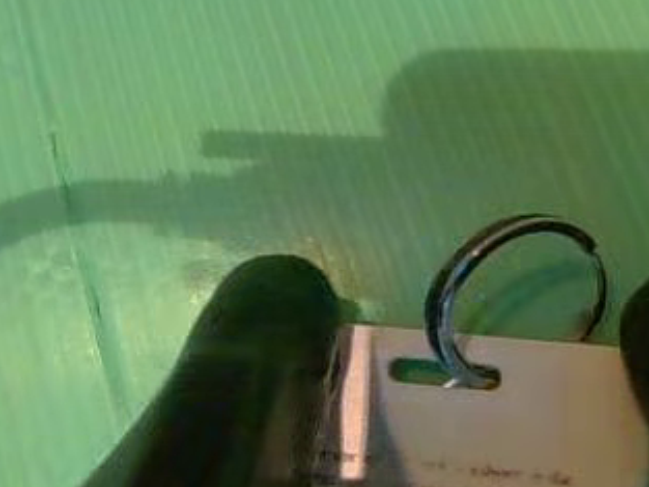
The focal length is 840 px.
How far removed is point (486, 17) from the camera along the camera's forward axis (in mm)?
123

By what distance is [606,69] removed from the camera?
0.12 metres

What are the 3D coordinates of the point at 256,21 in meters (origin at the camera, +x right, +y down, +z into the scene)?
(-0.010, -0.034, 0.130)

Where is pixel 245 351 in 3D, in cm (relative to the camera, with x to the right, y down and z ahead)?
(-0.7, 1.0, 8.1)

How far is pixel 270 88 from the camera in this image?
126 mm

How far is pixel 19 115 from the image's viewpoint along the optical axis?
0.13 m

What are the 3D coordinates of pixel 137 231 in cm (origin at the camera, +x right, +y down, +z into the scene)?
(-2.6, -0.2, 12.4)

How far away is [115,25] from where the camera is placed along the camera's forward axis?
13.4 cm

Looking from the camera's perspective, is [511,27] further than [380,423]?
Yes

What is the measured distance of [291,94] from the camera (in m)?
0.12

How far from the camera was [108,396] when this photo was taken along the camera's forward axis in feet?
0.39

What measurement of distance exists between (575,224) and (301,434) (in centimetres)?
5.1

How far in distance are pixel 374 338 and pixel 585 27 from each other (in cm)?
5.6

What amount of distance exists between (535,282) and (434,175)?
0.02 m

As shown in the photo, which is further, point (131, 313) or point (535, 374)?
point (131, 313)

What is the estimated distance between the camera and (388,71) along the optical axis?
12.4 cm

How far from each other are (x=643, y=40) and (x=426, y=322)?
0.05 meters

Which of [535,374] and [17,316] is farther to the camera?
[17,316]

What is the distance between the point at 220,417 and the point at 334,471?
3.4 cm

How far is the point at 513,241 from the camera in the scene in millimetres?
113

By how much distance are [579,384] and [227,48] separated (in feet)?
0.23
